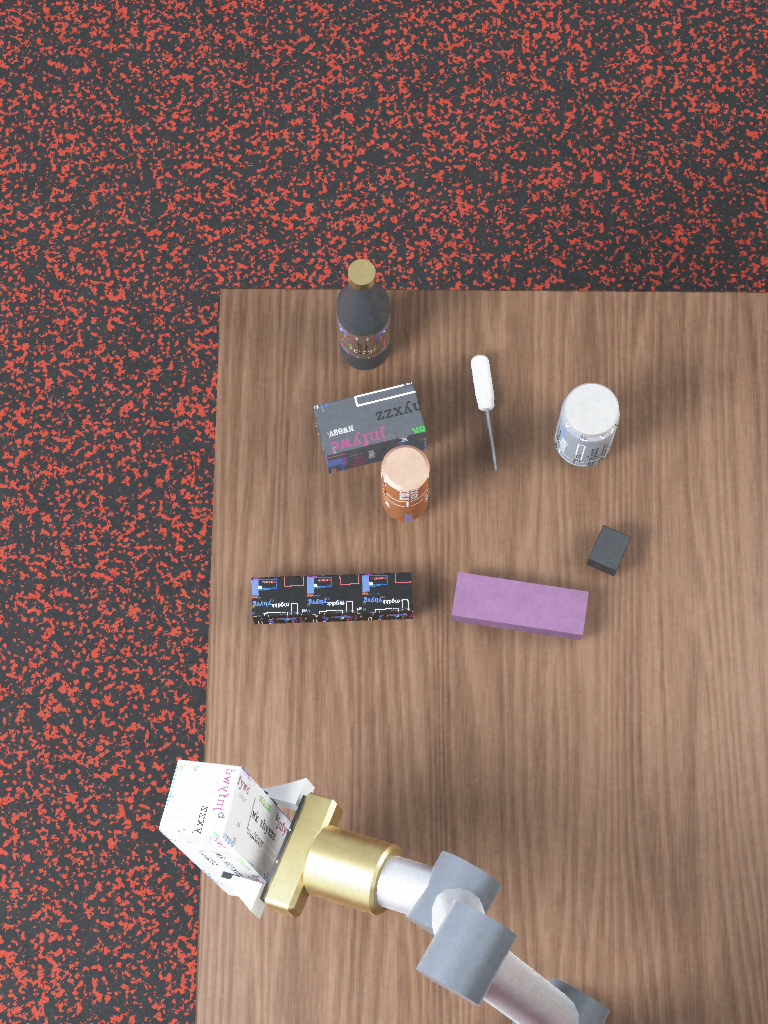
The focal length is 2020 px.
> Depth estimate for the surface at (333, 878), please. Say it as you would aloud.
one hundred ninety-four centimetres
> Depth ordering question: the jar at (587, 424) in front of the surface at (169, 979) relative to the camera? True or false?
true
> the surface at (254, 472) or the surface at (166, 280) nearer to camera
the surface at (254, 472)
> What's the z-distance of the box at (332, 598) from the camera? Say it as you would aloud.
two hundred twenty-eight centimetres
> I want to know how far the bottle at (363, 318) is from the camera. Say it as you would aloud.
two hundred twenty-five centimetres
